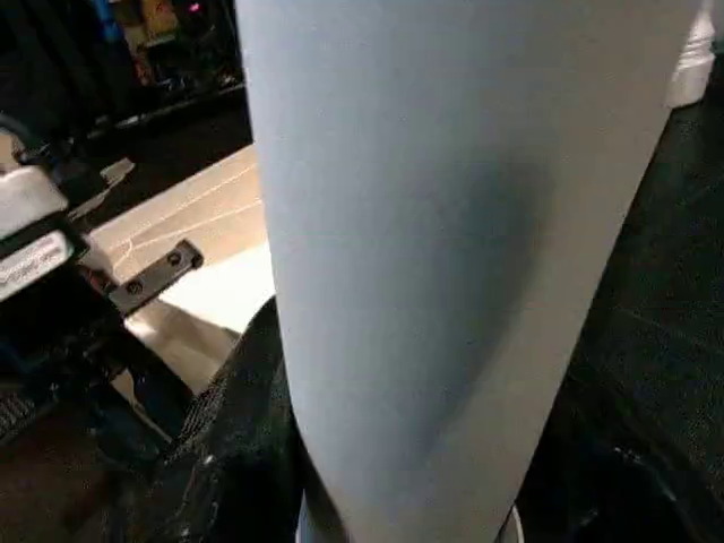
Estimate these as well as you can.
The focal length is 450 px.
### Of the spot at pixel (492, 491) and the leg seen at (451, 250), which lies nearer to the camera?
the leg seen at (451, 250)

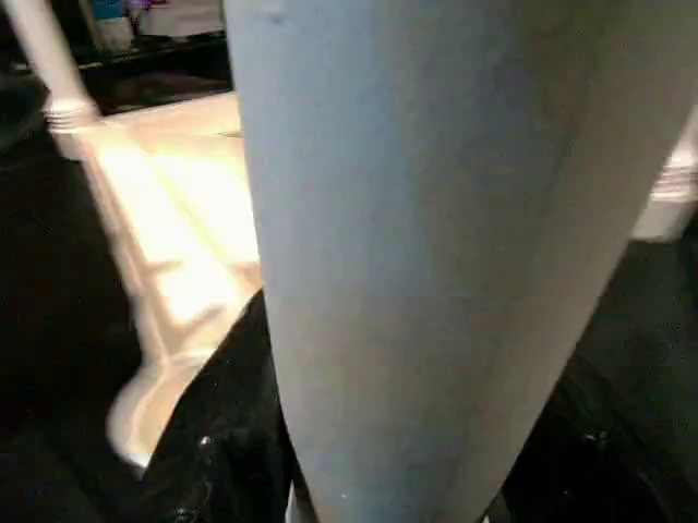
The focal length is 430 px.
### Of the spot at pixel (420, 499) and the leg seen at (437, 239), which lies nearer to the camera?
the leg seen at (437, 239)

